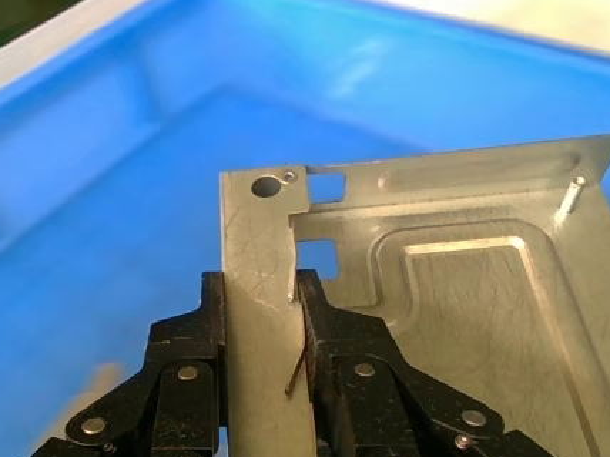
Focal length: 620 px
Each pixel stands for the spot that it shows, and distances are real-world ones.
As the crow flies, the spot at (46, 426) to the spot at (77, 268) is 9 centimetres.
The camera sees the spot at (153, 225) at a depth of 35 centimetres.
In camera coordinates, the spot at (77, 268) has a depth of 33 centimetres.
From the lens, the spot at (415, 174) is about 20 centimetres away.
The distance from the camera to the spot at (46, 426) is 26 centimetres.
